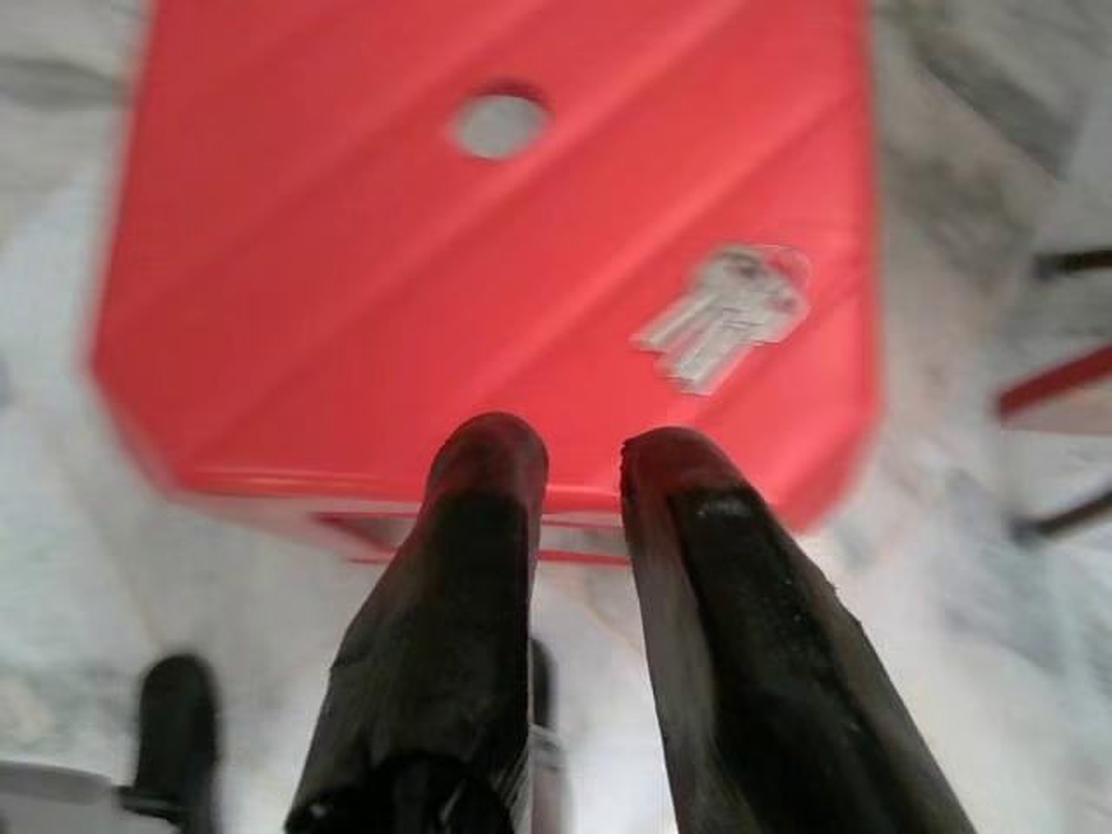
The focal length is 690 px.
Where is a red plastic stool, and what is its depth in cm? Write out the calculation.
Location: (341, 278)
Endpoints: (108, 280), (873, 280)
Apparent size = 873 - 108 = 765 px
True size ≈ 25.4 cm
Distance from the camera = focal length * true size / apparent size = 690 * 25.4 / 765 = 22.9 cm
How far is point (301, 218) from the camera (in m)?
0.232
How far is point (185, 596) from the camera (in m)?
0.623
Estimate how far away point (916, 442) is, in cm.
64.5
